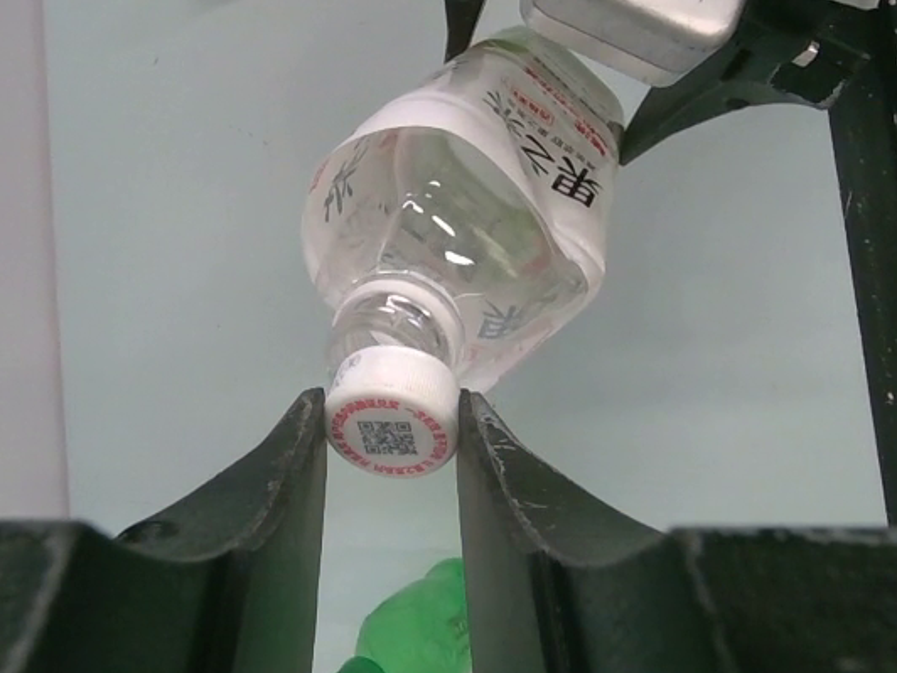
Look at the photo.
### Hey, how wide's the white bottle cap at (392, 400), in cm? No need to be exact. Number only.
3

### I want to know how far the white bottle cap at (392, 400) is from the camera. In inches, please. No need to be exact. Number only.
5

